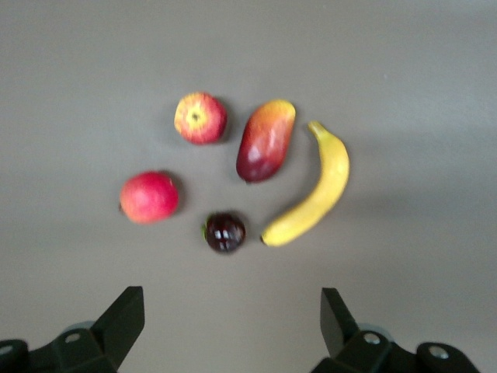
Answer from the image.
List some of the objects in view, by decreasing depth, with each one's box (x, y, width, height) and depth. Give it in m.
1. yellow banana: [260, 121, 89, 125], 0.414 m
2. red yellow apple: [120, 171, 59, 54], 0.411 m
3. red mango: [236, 99, 60, 84], 0.395 m
4. red yellow apple: [174, 92, 53, 53], 0.390 m

